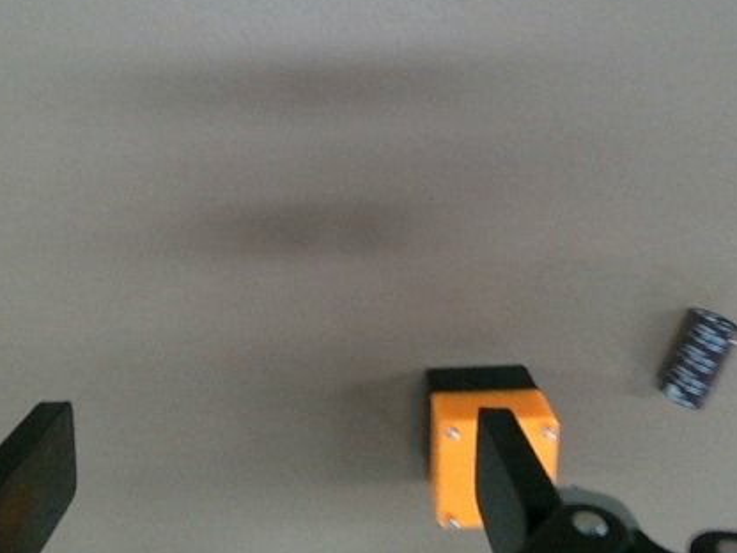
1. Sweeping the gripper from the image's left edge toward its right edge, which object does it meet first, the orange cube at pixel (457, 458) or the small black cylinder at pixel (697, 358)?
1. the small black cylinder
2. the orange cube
2.
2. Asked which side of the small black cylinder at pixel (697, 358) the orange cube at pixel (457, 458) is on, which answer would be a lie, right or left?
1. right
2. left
1.
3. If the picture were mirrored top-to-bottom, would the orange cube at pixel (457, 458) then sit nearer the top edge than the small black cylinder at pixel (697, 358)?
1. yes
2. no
1.
